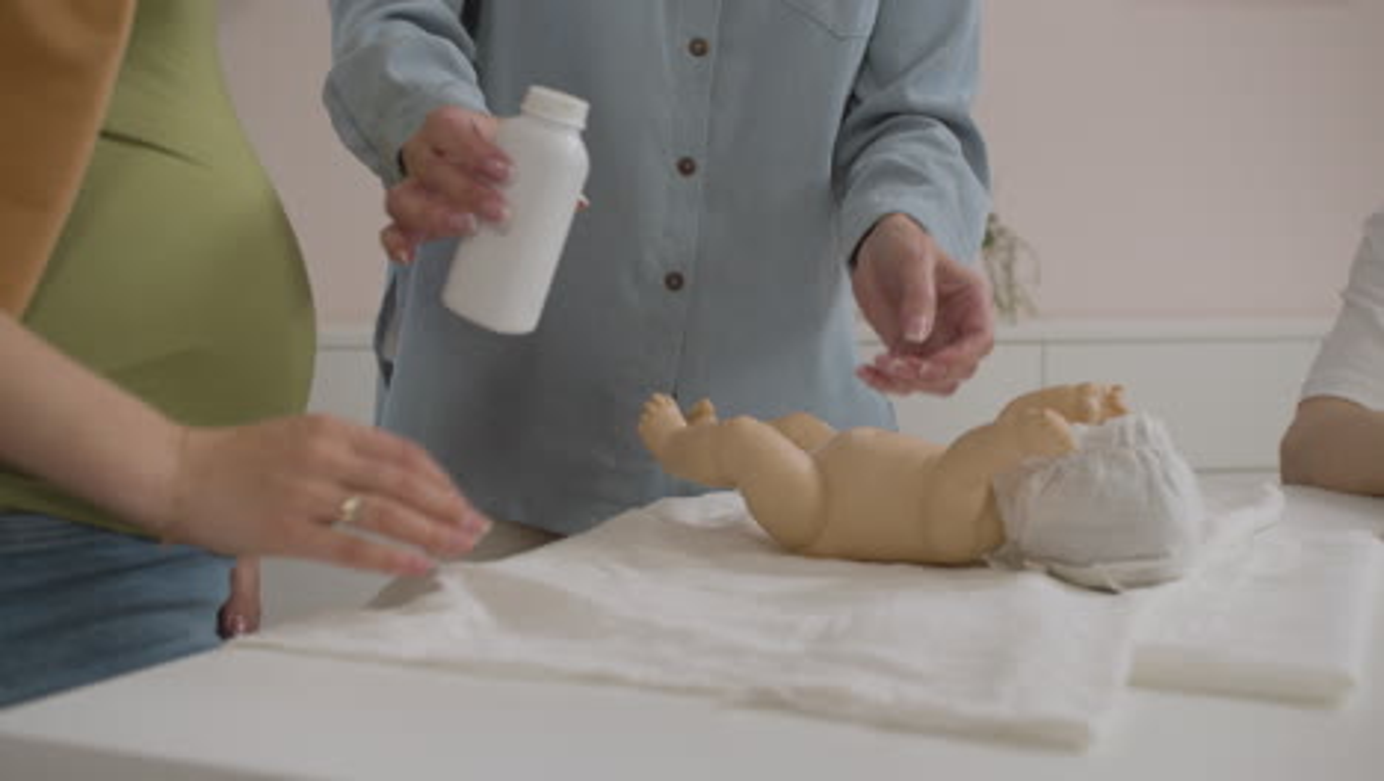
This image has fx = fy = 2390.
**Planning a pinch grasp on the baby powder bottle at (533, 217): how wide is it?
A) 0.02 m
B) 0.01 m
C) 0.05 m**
C)

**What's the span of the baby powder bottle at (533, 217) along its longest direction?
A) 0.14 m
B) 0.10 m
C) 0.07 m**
A)

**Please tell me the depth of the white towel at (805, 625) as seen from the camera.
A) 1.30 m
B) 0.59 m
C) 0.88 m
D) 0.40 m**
A)

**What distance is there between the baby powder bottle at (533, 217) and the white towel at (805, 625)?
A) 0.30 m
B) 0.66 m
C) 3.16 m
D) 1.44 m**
A)

